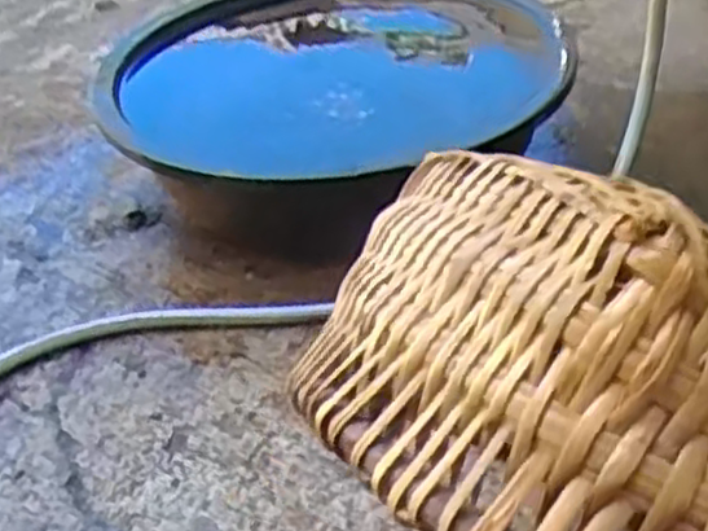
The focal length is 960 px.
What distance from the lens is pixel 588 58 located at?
180.6 centimetres

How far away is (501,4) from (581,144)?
0.907 feet

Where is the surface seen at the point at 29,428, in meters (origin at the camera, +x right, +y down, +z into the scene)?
(-0.383, 0.192, 1.137)

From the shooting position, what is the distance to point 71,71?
2.036 metres

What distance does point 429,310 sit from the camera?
16.95 inches

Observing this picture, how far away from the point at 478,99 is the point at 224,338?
0.579 metres

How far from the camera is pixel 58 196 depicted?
1583 mm

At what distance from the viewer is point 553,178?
430mm

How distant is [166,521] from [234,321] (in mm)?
328

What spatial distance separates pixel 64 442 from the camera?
1.111 meters

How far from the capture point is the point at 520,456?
36.4 centimetres

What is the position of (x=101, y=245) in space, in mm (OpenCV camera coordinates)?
(-377, -30, 1451)

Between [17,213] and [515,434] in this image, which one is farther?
[17,213]

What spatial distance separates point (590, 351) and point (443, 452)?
0.248 ft

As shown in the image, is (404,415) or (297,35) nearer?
(404,415)

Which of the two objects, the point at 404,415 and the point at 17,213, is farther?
the point at 17,213

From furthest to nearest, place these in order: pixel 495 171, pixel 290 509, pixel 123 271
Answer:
pixel 123 271 → pixel 290 509 → pixel 495 171

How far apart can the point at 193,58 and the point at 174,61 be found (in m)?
0.033

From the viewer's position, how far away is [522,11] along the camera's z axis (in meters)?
1.635

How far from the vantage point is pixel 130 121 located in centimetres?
137.0

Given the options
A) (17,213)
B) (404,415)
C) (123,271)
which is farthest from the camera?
(17,213)

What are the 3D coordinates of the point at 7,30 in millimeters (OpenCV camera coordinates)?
(-791, -535, 2241)

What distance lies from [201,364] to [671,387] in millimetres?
901
